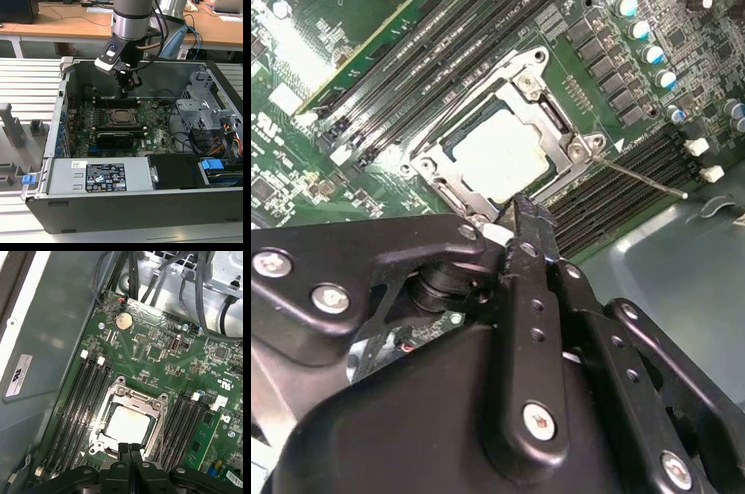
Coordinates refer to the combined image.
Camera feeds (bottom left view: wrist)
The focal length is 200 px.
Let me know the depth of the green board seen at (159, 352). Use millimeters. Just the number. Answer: 244
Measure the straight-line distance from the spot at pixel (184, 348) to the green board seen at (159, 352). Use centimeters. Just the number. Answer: 3.0
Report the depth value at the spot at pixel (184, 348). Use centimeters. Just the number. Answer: 24.1
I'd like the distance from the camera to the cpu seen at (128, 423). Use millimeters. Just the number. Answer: 235
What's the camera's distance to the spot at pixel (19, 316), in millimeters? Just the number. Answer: 96
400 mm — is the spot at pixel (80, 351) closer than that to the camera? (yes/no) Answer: Yes
